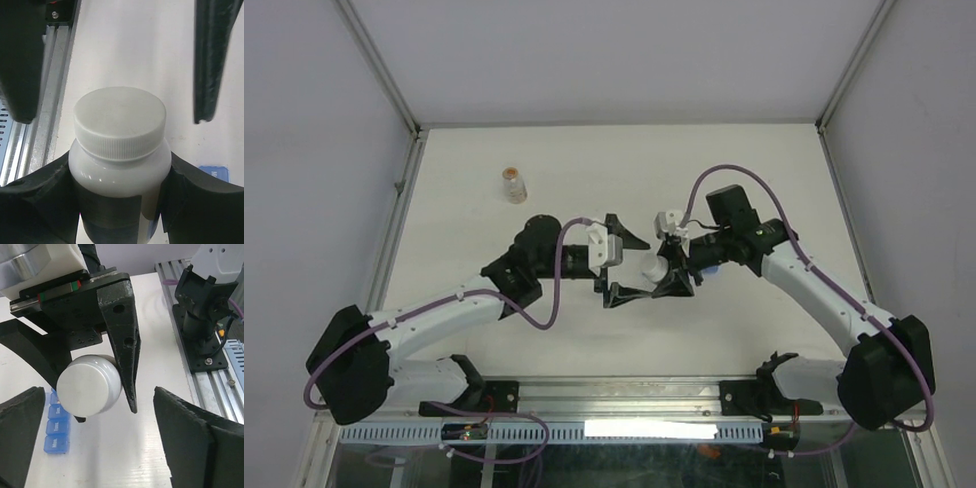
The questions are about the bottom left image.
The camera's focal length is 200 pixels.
From the look of it, the metal rail at column 219, row 371 is 380 mm from the camera.
The axial distance from the jaws to the containers at column 57, row 427 is 61 mm.
Relative to the gripper, the metal rail at column 219, row 371 is on the right.
